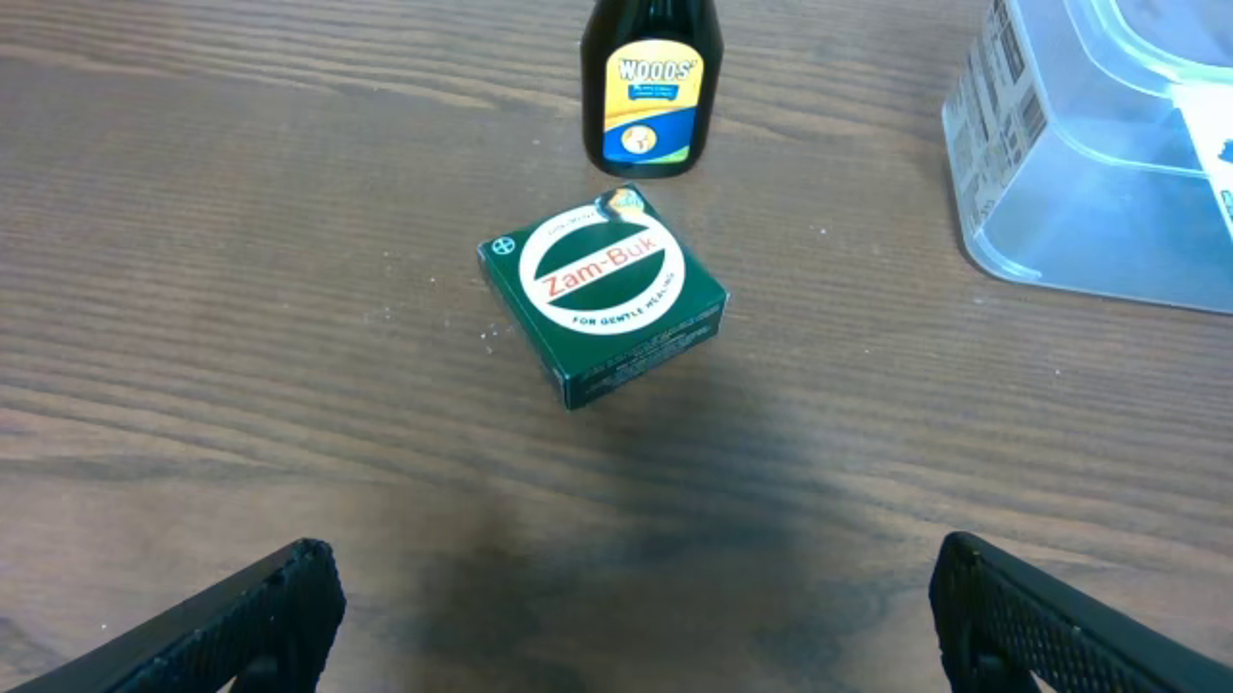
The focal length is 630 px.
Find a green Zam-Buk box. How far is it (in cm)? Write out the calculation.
Location: (609, 291)
Opposite edges: (525, 329), (681, 244)
Apparent size = sqrt((681 - 525)^2 + (329 - 244)^2) = 178 px
Actual size: about 6.2 cm
Distance = focal length * actual size / apparent size = 630 * 6.2 / 178 = 21.9 cm
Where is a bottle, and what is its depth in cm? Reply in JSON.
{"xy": [652, 41], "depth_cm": 21.9}
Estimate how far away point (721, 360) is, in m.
0.226
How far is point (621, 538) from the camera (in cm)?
19.3
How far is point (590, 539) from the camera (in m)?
0.192
